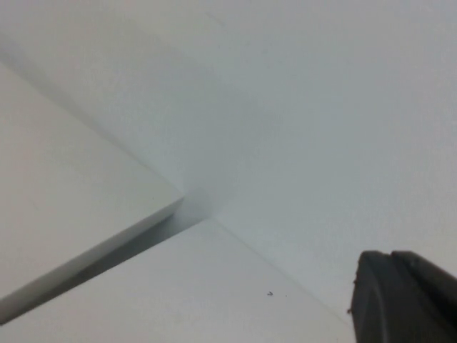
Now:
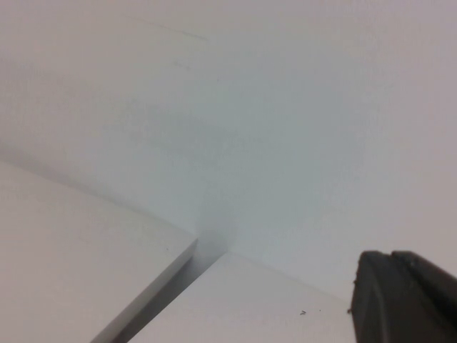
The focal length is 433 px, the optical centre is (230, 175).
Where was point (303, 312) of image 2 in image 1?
[270, 293]
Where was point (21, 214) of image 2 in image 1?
[12, 125]
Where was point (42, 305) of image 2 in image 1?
[17, 217]
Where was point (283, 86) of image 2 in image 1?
[312, 67]
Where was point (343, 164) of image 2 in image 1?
[349, 161]
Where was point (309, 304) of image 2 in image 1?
[277, 287]
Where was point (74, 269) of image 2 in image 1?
[56, 192]
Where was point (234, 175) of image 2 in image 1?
[238, 144]
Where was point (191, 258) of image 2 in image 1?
[171, 215]
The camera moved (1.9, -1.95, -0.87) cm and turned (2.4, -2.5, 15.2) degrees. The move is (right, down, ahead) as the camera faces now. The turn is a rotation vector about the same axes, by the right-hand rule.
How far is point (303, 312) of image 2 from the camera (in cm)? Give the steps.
Match in image 1: (270, 293)
Lens distortion: small
Without the rotation = (270, 293) rotated by (-2.4, 2.5, -15.2) degrees = (322, 296)
Shift in x = 322 − 303 = 19 px
Pixels from centre = 322 − 230 = 92 px
Depth = (focal length × move right − pixels from centre × move ahead) ÷ shift = (433 × 1.9 − 92 × (-0.87)) ÷ 19 = (822.7 − (-80.04)) ÷ 19 = 902.74 ÷ 19 = 47.5 cm
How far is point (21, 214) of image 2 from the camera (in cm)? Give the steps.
Match in image 1: (12, 125)
Lens distortion: small
Without the rotation = (12, 125) rotated by (-2.4, 2.5, -15.2) degrees = (32, 199)
Shift in y = 199 − 214 = -15 px
Pixels from centre = 199 − 175 = 24 px
Depth = (focal length × move down − pixels from centre × move ahead) ÷ shift = (433 × (-1.95) − 24 × (-0.87)) ÷ (-15) = (-844.35 − (-20.88)) ÷ (-15) = -823.47 ÷ (-15) = 54.9 cm
